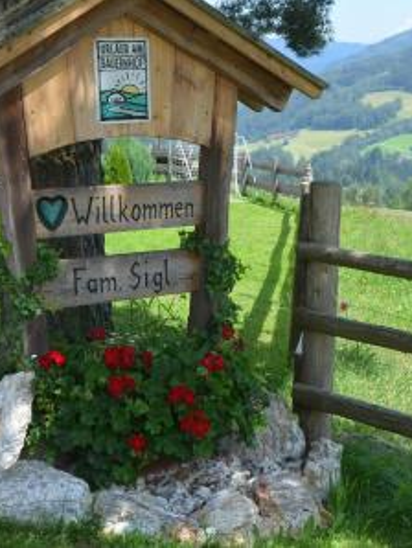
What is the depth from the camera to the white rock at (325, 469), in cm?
536.3
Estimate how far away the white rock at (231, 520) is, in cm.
471.9
